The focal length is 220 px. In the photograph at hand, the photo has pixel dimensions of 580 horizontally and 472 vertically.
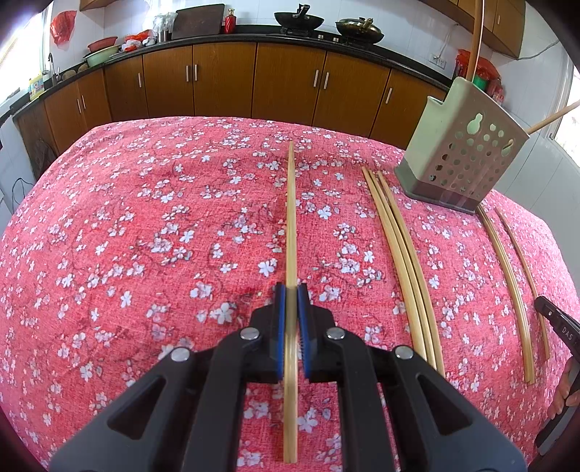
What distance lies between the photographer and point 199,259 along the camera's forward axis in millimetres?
133

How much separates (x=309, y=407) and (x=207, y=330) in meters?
0.068

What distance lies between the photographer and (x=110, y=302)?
0.102 meters

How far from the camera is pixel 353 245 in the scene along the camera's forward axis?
0.158 metres

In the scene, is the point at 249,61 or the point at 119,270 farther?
the point at 249,61

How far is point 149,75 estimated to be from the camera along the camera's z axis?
36.25 inches

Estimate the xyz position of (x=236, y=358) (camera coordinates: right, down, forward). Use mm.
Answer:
(-16, 38, 60)

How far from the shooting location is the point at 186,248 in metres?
0.137

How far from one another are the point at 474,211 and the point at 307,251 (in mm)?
267

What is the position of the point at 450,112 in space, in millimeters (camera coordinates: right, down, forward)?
(144, -111, 136)

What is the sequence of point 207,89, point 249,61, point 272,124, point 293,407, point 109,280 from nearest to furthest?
point 293,407 → point 109,280 → point 272,124 → point 249,61 → point 207,89

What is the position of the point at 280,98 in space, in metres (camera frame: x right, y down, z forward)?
(-0.050, -0.801, 1.118)

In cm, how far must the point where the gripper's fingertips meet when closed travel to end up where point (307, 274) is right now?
1.9

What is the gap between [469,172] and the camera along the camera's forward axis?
0.582ft

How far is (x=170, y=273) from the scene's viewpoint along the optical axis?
0.123 meters

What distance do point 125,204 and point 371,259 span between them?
20.4 cm

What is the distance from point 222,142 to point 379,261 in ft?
0.656

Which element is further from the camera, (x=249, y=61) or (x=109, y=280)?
(x=249, y=61)

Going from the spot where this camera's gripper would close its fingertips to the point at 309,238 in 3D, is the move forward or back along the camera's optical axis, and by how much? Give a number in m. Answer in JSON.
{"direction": "forward", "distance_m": 0.026}

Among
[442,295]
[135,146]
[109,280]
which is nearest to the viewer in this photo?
[109,280]

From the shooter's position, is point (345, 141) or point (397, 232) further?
point (345, 141)

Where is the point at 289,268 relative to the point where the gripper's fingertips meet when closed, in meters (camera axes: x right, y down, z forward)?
(0.001, -0.016, 0.001)

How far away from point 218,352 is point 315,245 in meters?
0.104

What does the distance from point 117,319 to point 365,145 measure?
32.0 cm

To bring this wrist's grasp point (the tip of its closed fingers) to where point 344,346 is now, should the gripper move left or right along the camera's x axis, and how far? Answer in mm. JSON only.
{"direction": "right", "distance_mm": 19}

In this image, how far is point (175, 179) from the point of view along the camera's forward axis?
0.178 meters

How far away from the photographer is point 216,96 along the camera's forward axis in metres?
1.098
